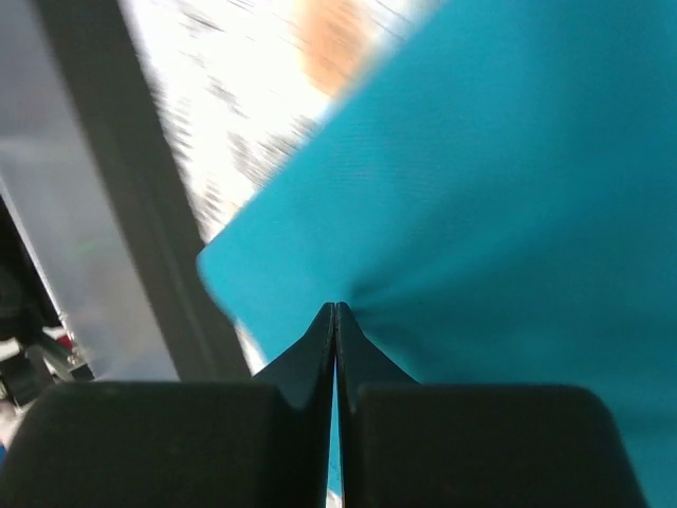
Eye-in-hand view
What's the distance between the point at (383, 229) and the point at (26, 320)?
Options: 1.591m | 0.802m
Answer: 0.802m
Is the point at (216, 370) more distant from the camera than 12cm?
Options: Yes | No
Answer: Yes
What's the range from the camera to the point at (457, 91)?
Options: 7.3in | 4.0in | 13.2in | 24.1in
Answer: 4.0in
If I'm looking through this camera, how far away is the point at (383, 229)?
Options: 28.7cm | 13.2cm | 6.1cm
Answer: 13.2cm
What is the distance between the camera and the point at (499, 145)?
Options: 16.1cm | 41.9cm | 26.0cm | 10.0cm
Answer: 10.0cm
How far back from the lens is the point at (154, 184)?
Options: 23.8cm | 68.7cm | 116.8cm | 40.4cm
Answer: 23.8cm
